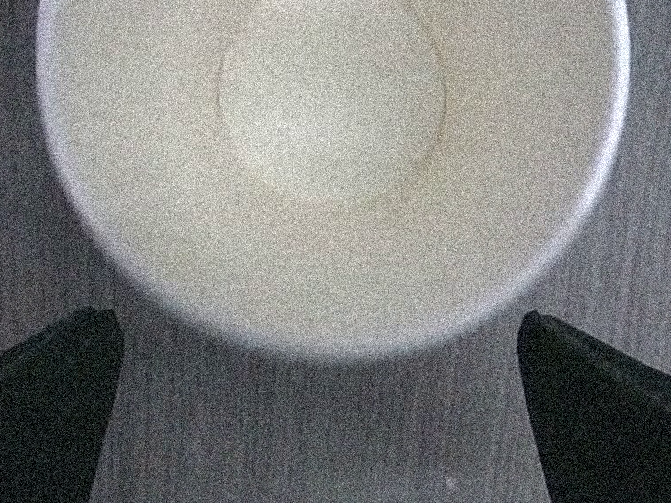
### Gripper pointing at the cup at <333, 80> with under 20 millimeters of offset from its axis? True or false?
True.

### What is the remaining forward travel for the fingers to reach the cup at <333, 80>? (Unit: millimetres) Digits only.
74

